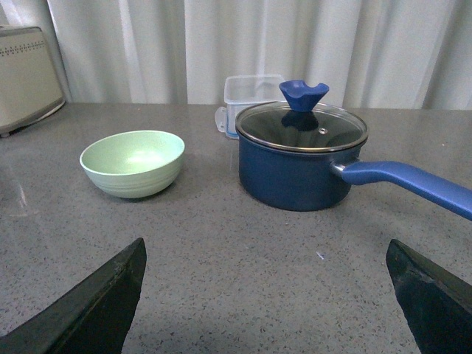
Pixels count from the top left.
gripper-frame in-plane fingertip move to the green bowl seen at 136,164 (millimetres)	159 left, then 129 down
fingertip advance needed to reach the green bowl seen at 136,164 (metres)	0.318
